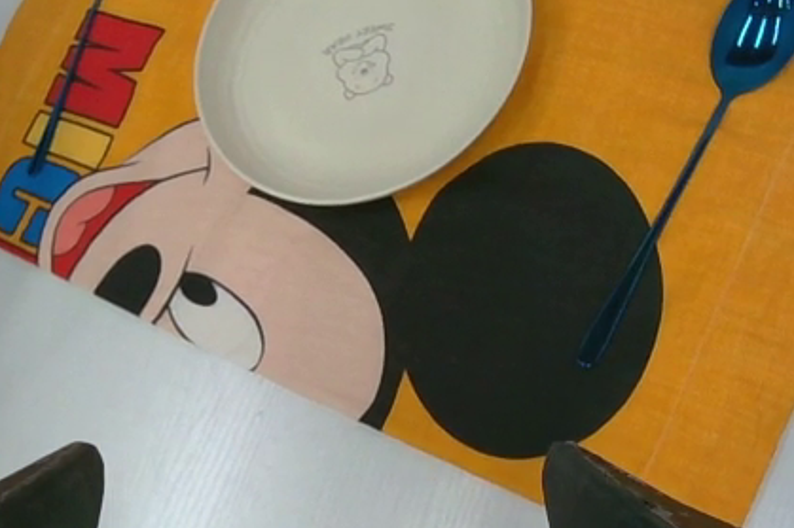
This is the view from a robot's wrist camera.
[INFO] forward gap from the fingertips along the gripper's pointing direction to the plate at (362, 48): 341 mm
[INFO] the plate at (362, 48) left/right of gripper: Right
